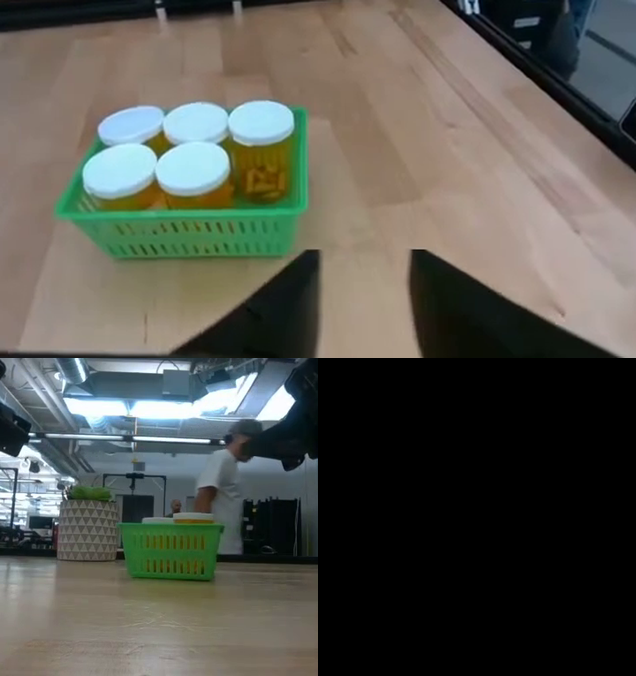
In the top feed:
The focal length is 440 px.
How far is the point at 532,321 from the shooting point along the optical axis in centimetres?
6.7

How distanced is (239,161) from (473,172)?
19.8 cm

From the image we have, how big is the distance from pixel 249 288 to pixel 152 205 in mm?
82

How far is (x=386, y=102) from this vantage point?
449 mm

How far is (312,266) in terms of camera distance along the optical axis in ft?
0.31

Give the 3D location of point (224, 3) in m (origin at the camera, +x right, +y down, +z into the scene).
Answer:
(-0.133, -0.251, 0.627)

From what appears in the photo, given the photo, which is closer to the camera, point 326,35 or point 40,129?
point 40,129

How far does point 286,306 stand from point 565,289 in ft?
0.89

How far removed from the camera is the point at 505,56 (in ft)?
1.79

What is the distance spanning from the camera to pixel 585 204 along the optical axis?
34.0 centimetres

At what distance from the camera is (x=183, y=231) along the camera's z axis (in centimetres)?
26.8

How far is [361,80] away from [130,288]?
0.32 metres

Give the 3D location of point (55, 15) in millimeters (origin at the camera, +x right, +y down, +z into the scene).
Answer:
(-360, -225, 595)

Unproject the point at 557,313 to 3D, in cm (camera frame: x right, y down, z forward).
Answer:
(14.9, 8.3, 26.7)

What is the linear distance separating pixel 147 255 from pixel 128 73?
0.29 m

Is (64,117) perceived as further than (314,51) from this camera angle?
No

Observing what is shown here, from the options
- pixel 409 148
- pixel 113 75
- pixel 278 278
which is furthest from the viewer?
pixel 113 75

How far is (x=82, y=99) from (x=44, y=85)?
0.212ft

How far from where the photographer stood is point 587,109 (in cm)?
43.5

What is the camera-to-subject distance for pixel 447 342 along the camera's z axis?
78mm

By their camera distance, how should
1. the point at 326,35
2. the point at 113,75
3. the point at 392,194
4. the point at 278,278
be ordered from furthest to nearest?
1. the point at 326,35
2. the point at 113,75
3. the point at 392,194
4. the point at 278,278

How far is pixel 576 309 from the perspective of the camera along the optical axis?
269 millimetres

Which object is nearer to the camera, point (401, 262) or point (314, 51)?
point (401, 262)
